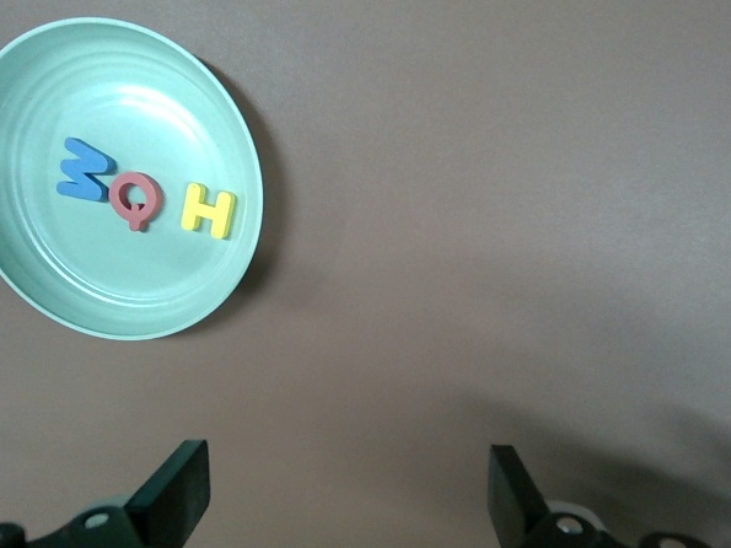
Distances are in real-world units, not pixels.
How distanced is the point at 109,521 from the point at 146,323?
0.808ft

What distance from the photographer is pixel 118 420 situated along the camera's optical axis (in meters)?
0.373

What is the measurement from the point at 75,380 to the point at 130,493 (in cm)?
10.3

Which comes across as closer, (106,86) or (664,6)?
(664,6)

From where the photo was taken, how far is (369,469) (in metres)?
0.363

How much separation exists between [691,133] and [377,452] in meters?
0.306

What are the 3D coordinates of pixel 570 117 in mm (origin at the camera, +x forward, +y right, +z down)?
(299, 130, -99)

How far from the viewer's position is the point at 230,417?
1.192 feet

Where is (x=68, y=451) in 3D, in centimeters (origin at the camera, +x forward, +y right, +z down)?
(38.3, -23.9, 14.3)

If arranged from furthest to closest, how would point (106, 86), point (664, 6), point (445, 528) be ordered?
point (445, 528), point (106, 86), point (664, 6)

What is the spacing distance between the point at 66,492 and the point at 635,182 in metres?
0.492

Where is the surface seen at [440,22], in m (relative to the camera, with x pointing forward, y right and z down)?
(0.295, 0.046, -0.155)

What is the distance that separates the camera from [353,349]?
1.127 feet

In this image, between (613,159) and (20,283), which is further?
(20,283)

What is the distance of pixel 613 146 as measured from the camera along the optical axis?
30.0 centimetres

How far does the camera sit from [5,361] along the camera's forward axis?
14.60 inches

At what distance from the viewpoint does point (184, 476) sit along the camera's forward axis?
0.432ft

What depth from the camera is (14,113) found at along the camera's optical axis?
0.319 metres

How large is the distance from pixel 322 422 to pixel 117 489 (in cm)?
18.4

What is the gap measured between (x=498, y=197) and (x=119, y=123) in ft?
0.837

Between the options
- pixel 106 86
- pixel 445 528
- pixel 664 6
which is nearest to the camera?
pixel 664 6

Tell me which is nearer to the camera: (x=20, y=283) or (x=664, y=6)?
(x=664, y=6)

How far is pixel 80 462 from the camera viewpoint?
38.4cm
